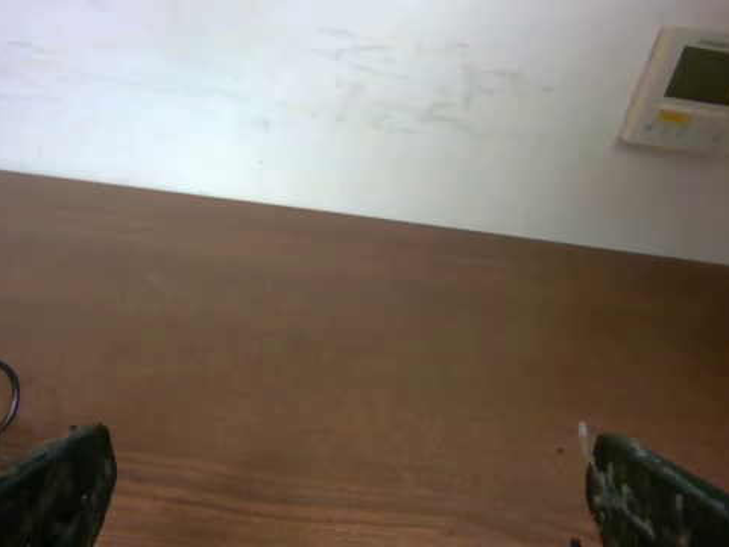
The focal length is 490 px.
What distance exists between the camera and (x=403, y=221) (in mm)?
631

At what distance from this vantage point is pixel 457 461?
0.312 m

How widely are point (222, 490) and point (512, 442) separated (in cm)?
18.8

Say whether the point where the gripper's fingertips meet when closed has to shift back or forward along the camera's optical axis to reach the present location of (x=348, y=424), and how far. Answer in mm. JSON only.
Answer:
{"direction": "forward", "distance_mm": 229}

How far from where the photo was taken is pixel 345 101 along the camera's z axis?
563 mm

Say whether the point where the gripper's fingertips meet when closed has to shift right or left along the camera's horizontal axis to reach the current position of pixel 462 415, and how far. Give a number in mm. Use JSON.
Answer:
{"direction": "right", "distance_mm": 71}

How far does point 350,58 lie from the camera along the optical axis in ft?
1.775

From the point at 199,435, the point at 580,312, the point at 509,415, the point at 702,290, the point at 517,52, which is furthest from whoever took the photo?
the point at 702,290

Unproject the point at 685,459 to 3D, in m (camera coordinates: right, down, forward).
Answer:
(0.222, 0.129, 0.342)

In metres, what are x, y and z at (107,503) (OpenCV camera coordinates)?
(-0.049, 0.043, 0.091)

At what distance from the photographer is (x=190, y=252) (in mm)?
486

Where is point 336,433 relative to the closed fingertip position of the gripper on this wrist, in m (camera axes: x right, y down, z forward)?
(-0.016, 0.068, 0.222)

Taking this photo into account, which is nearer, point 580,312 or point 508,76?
point 580,312

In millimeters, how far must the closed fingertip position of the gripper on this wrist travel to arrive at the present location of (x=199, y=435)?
235

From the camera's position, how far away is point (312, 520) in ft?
0.859

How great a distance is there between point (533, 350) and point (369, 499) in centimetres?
21.7

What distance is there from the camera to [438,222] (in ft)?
2.074

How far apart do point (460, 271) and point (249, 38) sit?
0.341 m

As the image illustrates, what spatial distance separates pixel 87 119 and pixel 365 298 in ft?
1.301

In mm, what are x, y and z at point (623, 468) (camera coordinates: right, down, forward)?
(43, 33, 83)

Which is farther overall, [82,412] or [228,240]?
[228,240]

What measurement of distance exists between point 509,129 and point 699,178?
0.243 metres

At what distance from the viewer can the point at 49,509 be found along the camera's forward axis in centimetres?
7.4

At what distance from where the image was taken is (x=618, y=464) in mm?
85

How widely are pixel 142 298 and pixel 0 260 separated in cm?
14.0

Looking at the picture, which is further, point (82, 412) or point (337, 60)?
point (337, 60)

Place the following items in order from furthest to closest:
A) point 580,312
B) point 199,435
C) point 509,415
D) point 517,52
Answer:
point 517,52 → point 580,312 → point 509,415 → point 199,435
